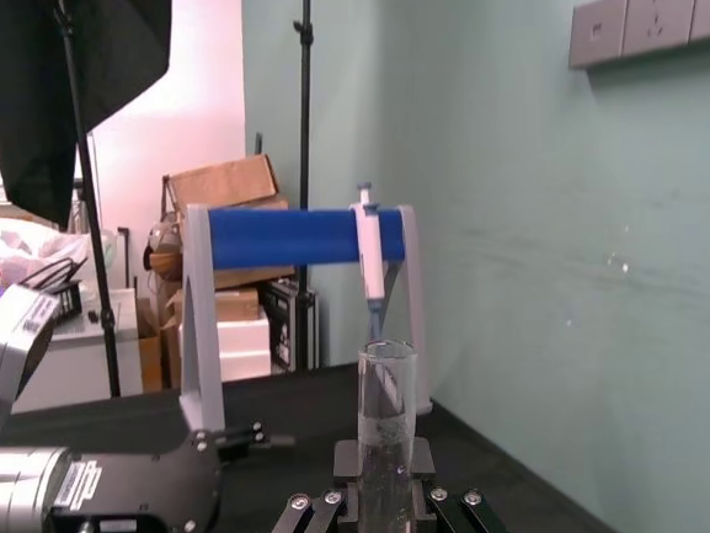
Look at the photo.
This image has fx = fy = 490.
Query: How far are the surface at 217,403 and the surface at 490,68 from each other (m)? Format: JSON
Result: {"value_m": 0.790}
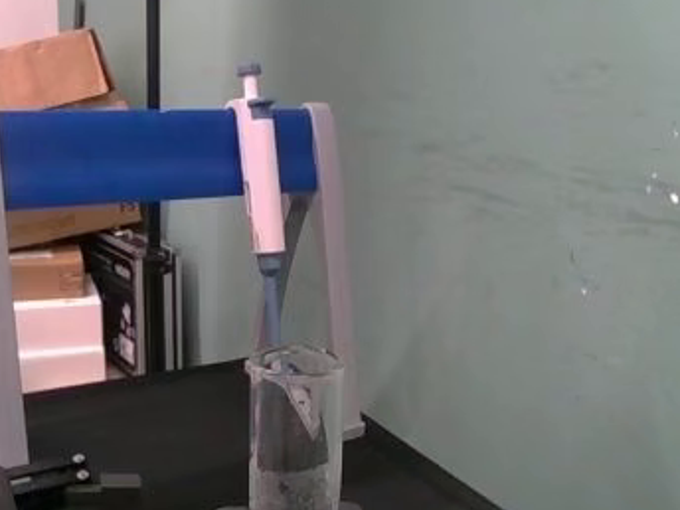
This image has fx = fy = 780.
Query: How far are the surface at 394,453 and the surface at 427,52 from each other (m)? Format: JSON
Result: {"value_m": 0.555}
